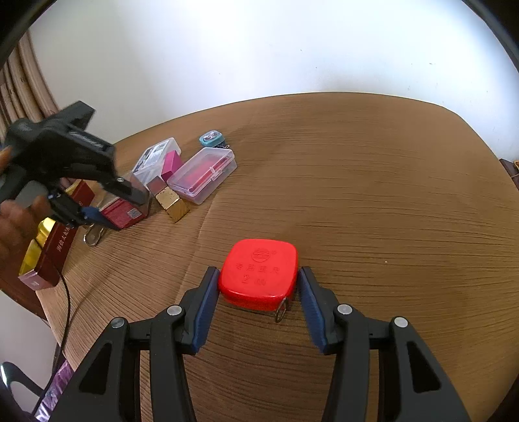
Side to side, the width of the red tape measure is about 4.5cm.
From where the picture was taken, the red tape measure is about 11.4cm away.
